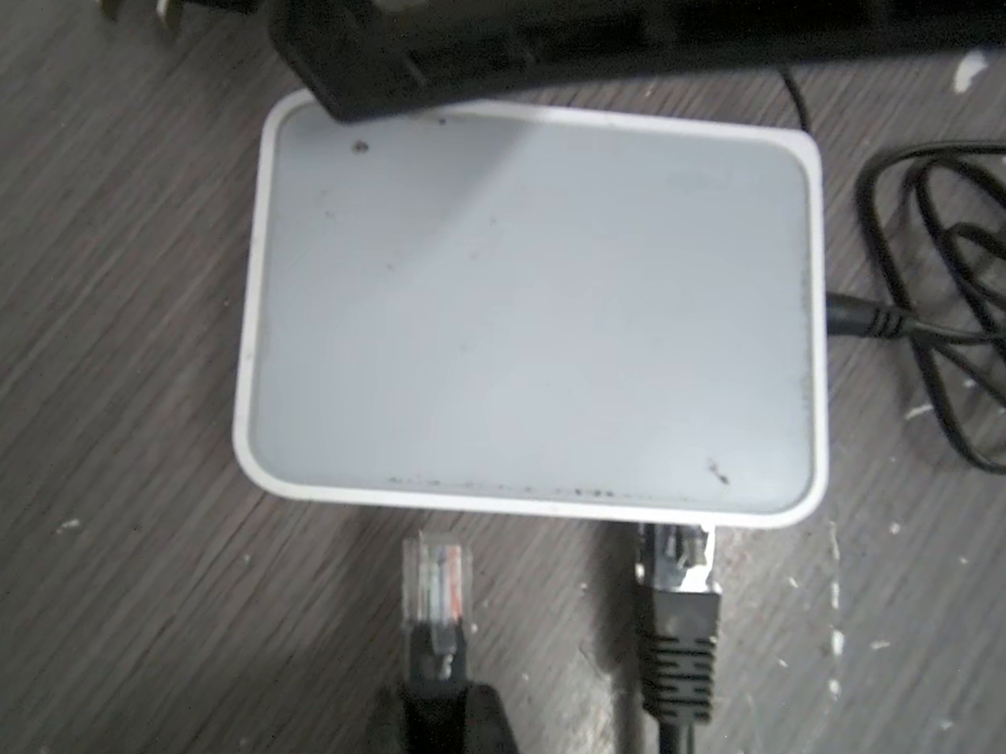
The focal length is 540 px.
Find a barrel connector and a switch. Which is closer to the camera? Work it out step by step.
Barrel connector: at (861, 319), depth ≈ 11.9 cm
Switch: at (526, 311), depth ≈ 9.7 cm
Depths: 9.7 < 11.9
Closer: switch
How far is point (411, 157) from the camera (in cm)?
9.8
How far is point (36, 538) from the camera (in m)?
0.109
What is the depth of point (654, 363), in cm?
9.7
